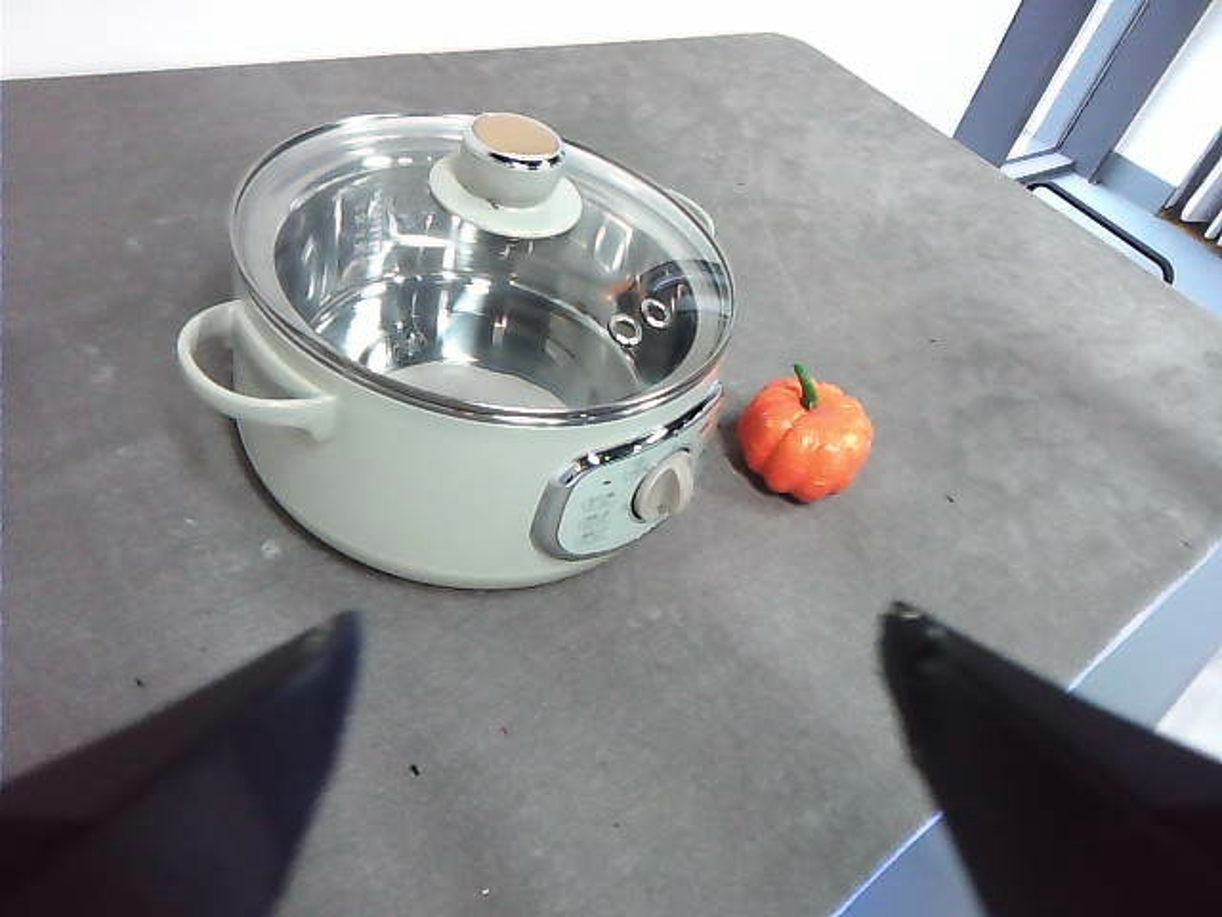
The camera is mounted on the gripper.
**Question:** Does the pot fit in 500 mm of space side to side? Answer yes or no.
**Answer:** yes

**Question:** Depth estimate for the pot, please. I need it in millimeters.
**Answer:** 363

